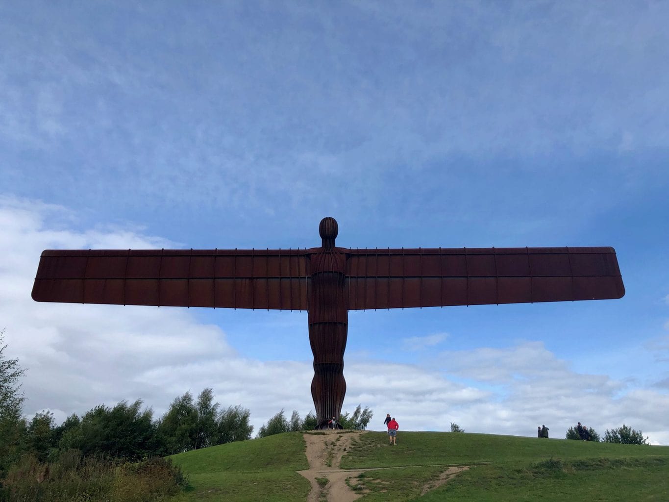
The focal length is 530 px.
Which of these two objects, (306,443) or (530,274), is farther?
(530,274)

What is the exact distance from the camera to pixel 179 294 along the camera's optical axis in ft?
96.1

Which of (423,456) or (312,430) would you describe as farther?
(312,430)

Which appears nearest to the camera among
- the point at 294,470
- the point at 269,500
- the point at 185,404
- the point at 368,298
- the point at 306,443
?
the point at 269,500

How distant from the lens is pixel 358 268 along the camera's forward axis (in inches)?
1176

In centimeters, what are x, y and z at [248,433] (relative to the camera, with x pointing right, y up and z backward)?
(-842, -1791, -5247)

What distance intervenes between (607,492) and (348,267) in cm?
1677

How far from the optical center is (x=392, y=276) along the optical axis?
29844mm

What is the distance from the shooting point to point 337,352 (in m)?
27.9

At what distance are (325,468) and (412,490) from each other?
16.9ft

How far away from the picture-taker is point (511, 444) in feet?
79.3

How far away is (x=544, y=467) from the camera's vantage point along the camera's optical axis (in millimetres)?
18828

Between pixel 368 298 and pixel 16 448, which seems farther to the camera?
pixel 368 298

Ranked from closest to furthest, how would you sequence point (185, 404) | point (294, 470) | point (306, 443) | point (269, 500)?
point (269, 500)
point (294, 470)
point (306, 443)
point (185, 404)

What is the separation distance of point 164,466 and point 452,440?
43.1ft

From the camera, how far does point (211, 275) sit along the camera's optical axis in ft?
97.1

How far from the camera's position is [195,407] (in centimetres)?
5112

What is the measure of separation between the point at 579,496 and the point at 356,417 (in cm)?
4335

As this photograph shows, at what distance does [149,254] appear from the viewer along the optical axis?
29875mm

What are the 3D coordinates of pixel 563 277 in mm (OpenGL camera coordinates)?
(12774, -1488, -29781)

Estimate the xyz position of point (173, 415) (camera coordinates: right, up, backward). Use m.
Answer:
(-14.96, -15.35, -49.78)

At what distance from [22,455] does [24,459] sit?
3.21 feet

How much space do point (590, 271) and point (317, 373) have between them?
638 inches
